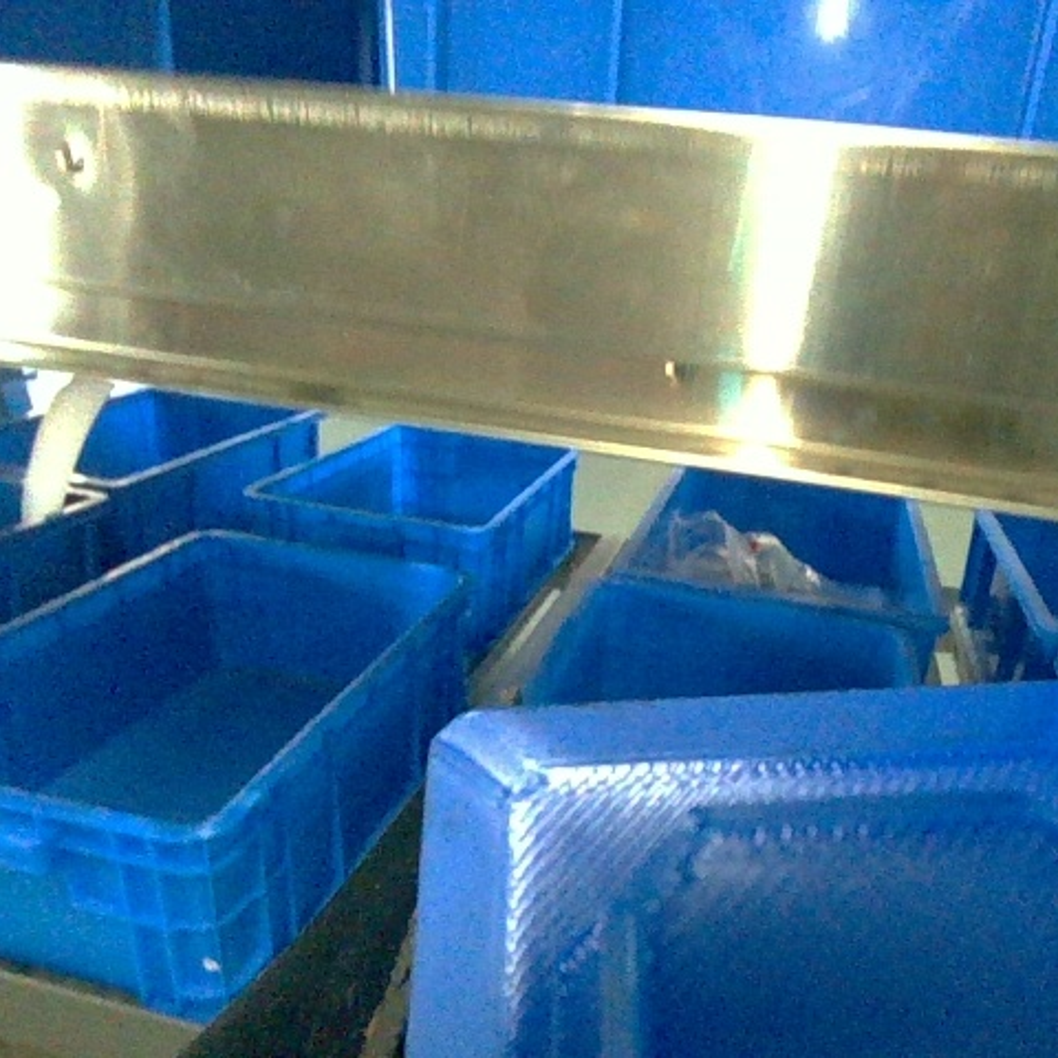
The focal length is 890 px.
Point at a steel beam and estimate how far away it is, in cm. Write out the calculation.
Position in the image: (633, 285)
Endpoints: (614, 452), (651, 112)
Apparent size = sqrt((651 - 614)^2 + (452 - 112)^2) = 342 px
Physical size ≈ 9.9 cm
Distance from the camera = focal length * physical size / apparent size = 890 * 9.9 / 342 = 25.8 cm
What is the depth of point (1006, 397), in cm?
25.3
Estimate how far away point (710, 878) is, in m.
0.07
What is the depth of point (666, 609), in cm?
92.2
